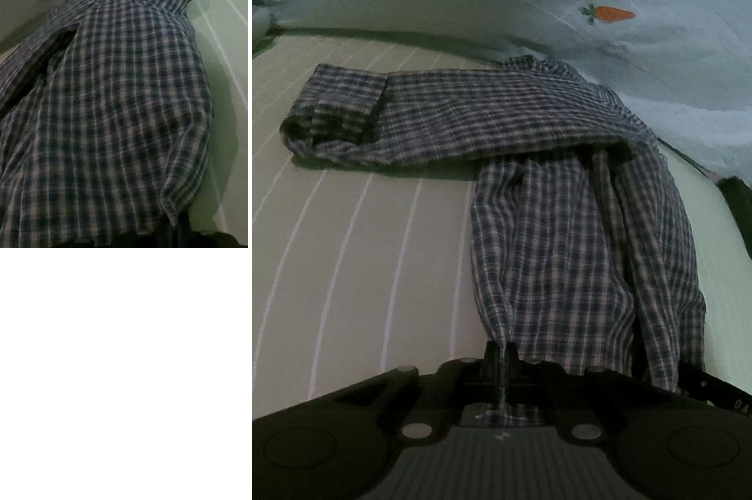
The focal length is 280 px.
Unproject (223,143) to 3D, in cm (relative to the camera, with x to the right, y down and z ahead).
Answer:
(6.8, 1.3, 18.4)

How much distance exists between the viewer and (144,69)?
0.729 ft

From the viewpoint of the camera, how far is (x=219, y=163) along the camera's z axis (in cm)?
17.6

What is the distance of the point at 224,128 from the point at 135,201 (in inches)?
3.26

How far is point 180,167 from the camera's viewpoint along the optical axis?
153 millimetres

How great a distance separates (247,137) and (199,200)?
0.184 feet

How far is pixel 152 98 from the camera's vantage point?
0.201 meters

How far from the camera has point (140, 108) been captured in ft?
0.661

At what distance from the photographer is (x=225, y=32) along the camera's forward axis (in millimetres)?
269

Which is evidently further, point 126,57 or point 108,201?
point 126,57

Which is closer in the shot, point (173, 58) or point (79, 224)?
point (79, 224)

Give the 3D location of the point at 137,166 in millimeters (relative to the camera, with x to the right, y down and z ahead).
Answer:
(9, 27, 181)

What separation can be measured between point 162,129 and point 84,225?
0.264 feet

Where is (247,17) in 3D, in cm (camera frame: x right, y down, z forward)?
(13.0, -12.1, 27.5)

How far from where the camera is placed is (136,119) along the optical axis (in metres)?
0.199

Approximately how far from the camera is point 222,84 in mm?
222

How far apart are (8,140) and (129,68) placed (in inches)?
5.18

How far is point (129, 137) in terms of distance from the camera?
0.196 m

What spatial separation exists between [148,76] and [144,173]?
3.16 inches

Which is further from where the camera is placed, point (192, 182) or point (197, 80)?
point (197, 80)

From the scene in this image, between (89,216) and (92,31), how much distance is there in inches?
6.70
